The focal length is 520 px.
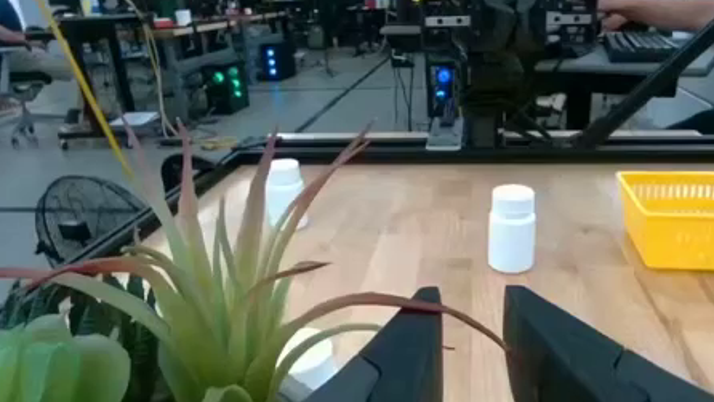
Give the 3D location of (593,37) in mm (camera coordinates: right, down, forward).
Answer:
(254, -176, 532)

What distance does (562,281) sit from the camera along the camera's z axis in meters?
0.419

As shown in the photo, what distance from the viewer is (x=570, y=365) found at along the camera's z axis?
6.6 cm

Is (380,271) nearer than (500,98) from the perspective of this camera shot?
Yes

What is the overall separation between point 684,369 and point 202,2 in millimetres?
4502

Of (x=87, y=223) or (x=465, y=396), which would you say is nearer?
(x=465, y=396)

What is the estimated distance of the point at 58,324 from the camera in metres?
0.123

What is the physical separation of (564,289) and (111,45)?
4.177m

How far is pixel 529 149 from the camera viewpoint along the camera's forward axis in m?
0.725

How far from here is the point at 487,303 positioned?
39.9 centimetres

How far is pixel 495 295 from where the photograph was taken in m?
0.410

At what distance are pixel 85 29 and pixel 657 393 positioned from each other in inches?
176.10

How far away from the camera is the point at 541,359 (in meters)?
0.076

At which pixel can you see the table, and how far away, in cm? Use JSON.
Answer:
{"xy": [577, 335], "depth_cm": 7.5}

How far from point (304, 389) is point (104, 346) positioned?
61 mm

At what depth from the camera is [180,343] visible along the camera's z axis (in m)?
0.131

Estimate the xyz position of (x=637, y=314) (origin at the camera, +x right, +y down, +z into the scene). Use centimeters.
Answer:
(21.0, 8.5, 36.2)

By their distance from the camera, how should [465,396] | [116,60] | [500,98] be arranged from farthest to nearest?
[116,60]
[500,98]
[465,396]
